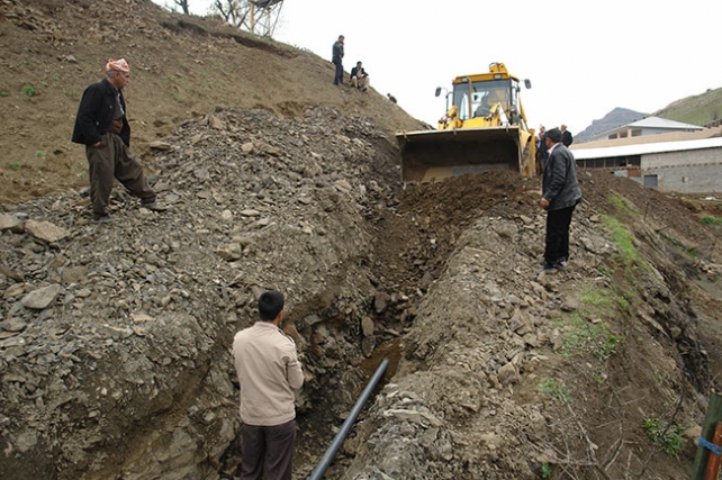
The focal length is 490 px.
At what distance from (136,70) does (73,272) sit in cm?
609

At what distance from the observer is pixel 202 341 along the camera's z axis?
4.43 m

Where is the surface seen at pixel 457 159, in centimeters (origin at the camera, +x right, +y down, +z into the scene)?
(183, -154, 939)

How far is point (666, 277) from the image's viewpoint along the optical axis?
23.8 ft

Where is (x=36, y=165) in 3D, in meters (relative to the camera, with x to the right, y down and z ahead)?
(-3.96, -0.91, 6.01)

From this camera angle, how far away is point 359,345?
19.2 ft

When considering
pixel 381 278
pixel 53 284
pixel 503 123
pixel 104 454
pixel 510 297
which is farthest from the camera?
pixel 503 123

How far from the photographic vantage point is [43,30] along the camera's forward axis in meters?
8.81

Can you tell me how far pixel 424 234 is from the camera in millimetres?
7447

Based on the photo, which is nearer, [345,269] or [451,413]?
[451,413]

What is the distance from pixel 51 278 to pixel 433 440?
3.58 m

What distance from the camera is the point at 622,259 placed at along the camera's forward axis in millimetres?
6378

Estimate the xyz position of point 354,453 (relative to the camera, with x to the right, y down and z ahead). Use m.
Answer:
(-0.06, 1.89, 4.34)

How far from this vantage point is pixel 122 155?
17.3ft

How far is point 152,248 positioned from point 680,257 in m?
9.25

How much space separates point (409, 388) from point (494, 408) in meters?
0.71

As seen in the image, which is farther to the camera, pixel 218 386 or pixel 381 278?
pixel 381 278

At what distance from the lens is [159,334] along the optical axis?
13.9ft

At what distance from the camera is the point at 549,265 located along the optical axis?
233 inches

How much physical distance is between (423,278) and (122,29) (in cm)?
850

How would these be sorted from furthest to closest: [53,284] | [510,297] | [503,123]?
[503,123], [510,297], [53,284]

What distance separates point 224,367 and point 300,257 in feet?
5.53
